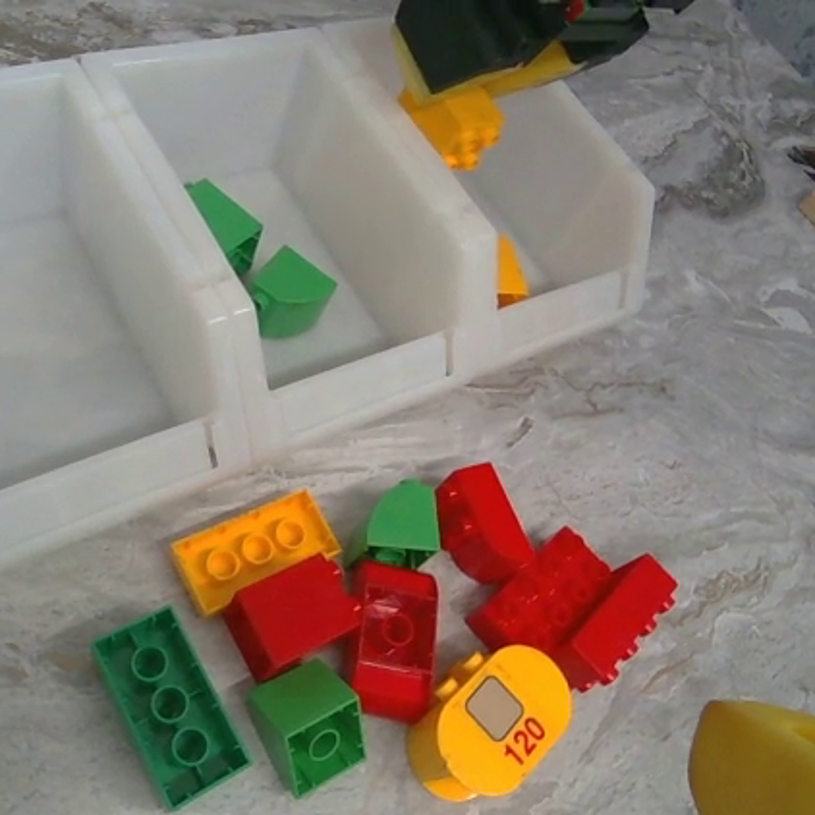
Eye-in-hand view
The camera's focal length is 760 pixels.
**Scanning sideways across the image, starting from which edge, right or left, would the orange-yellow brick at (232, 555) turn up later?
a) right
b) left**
a

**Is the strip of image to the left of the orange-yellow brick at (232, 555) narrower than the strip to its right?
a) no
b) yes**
b

